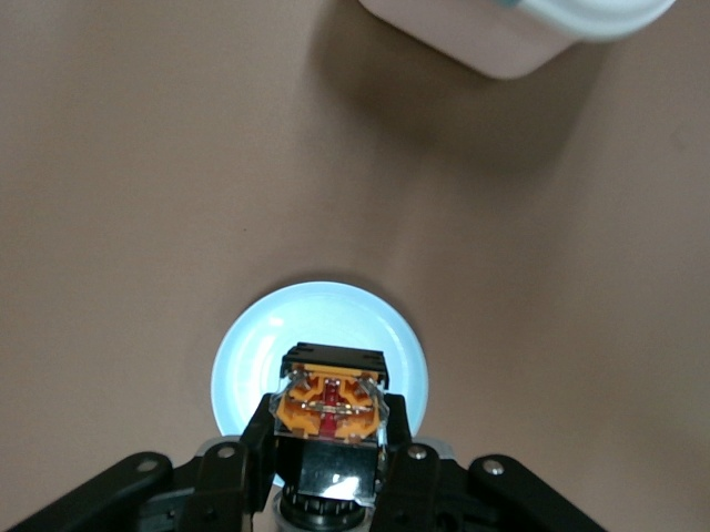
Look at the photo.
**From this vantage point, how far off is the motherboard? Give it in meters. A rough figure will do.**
I can't spot any motherboard.

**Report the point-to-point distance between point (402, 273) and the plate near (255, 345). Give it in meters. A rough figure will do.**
My estimate is 0.15 meters.

